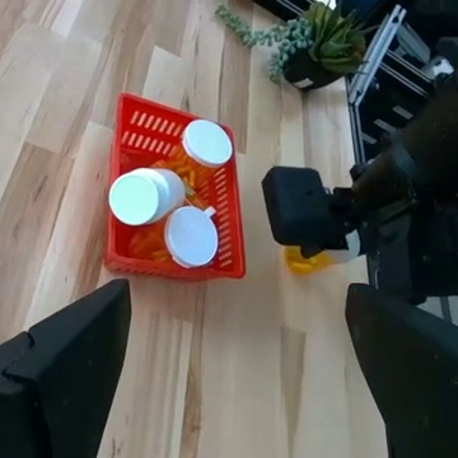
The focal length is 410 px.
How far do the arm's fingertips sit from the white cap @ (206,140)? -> Estimated at 10.4 inches.
